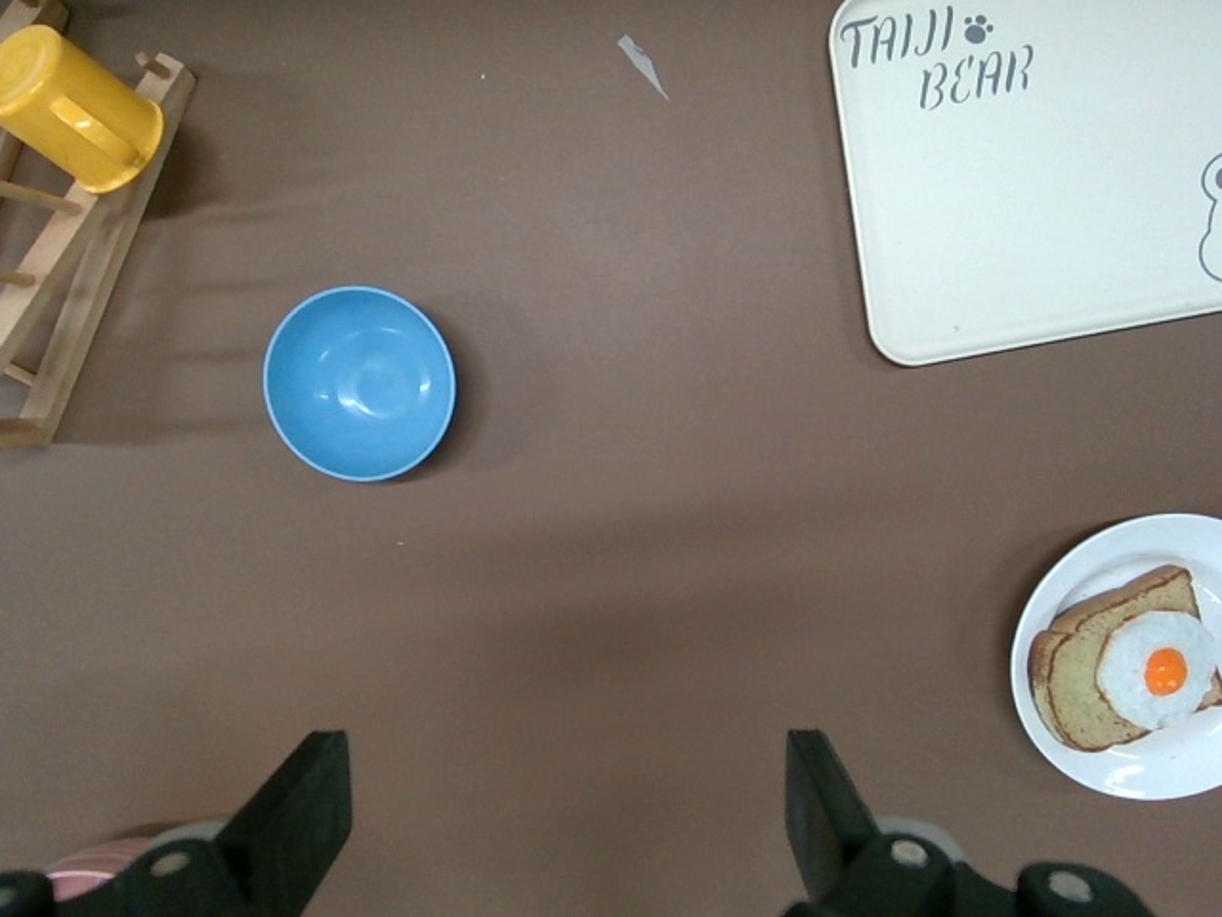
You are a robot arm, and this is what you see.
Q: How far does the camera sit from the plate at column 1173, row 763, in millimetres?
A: 554 mm, roughly.
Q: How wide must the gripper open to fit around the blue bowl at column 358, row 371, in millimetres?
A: Around 130 mm across.
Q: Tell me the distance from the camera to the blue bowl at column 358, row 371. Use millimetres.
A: Maybe 550 mm.
